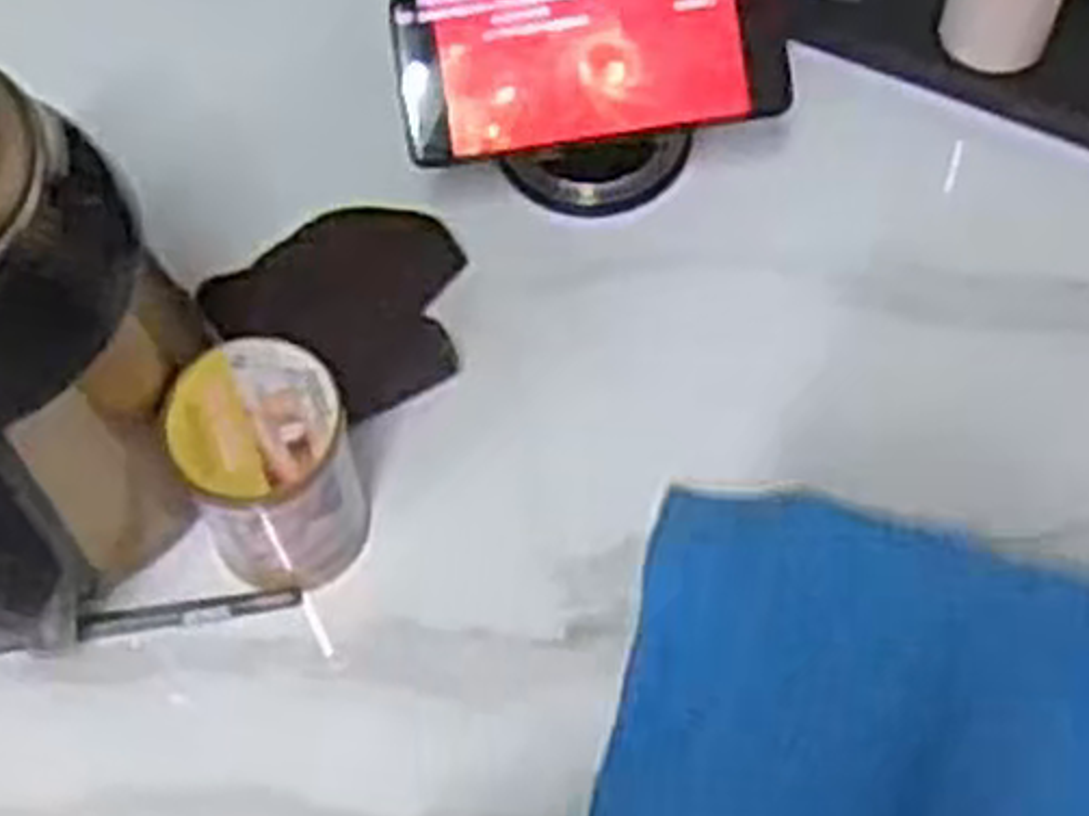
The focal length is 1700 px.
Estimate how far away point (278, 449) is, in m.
0.649
